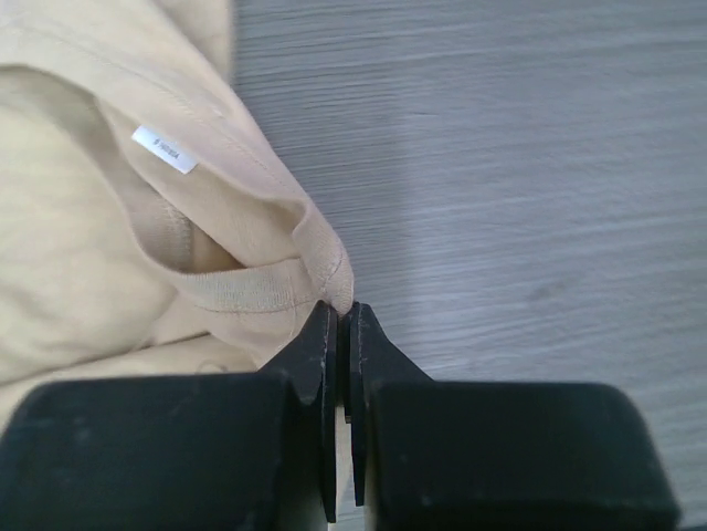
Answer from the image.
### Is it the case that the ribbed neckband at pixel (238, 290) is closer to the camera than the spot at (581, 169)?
yes

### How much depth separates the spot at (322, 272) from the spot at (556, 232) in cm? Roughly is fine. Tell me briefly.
10 cm behind.

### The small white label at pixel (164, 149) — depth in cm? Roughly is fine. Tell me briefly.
19 cm from the camera.

